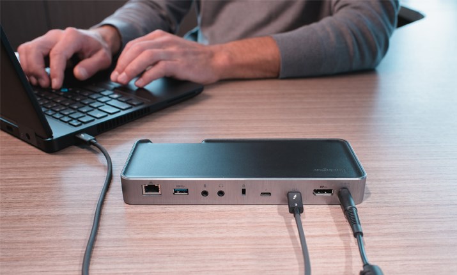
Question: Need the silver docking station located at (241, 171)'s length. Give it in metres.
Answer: 0.250

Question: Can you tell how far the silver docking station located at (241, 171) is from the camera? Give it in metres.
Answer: 0.688

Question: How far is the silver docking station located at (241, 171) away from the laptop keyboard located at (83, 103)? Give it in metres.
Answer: 0.280

